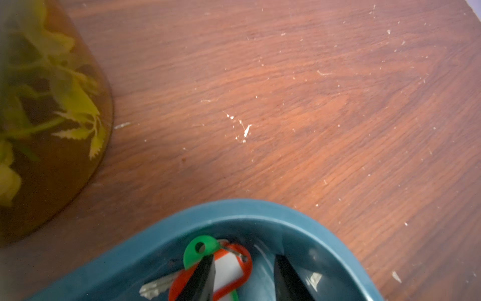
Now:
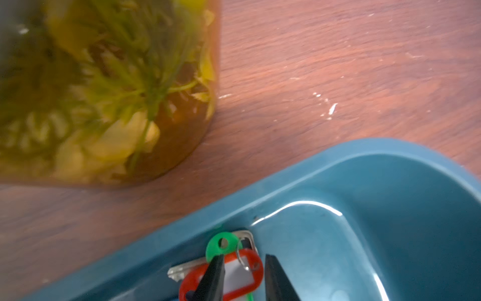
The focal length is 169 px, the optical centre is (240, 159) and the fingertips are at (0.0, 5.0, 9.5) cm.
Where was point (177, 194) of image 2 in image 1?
[56, 252]
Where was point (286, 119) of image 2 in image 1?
[197, 146]
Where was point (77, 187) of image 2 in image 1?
out of view
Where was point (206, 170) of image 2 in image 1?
[96, 216]
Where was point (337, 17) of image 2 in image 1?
[250, 36]
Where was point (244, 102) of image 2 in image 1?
[146, 131]
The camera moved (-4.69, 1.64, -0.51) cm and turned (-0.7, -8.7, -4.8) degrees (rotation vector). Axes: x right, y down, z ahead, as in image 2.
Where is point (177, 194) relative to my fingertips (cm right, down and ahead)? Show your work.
Same point in image 1: (56, 252)
Lens distortion: small
Corrected for the turn = (56, 252) rotated by (0.7, 8.7, 4.8) degrees = (100, 225)
Disparity in x = 100 - 177 = -77 px
Pixels from centre = 100 - 240 = -140 px
Depth = (focal length * move right - pixels from centre * move ahead) / disparity = (169 * (-4.69) - (-140) * (-0.51)) / (-77) = (-792.61 - 71.4) / (-77) = -864.01 / (-77) = 11.2 cm
Right of the camera = (x - centre x) * depth / focal length = (177 - 240) * 11.2 / 169 = -4.2 cm
Down from the camera = (y - centre y) * depth / focal length = (194 - 159) * 11.2 / 169 = 2.3 cm
From the fingertips = (right, down, depth) - fingertips = (-4.2, 2.3, 11.2) - (0.0, 5.0, 9.5) = (-4.2, -2.7, 1.7) cm
Would closing now pinch that exact spot? no
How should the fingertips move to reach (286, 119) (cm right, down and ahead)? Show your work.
Same point in image 1: (197, 146)
Lens distortion: small
Corrected for the turn = (197, 146) rotated by (0.7, 8.7, 4.8) degrees = (225, 142)
Disparity in x = 225 - 286 = -61 px
Pixels from centre = 225 - 240 = -15 px
Depth = (focal length * move right - pixels from centre * move ahead) / disparity = (169 * (-4.69) - (-15) * (-0.51)) / (-61) = (-792.61 - 7.65) / (-61) = -800.26 / (-61) = 13.1 cm
Right of the camera: about 3.6 cm
Down from the camera: about -2.9 cm
From the fingertips = (right, down, depth) - fingertips = (3.6, -2.9, 13.1) - (0.0, 5.0, 9.5) = (3.6, -7.9, 3.6) cm
Would closing now pinch that exact spot? no
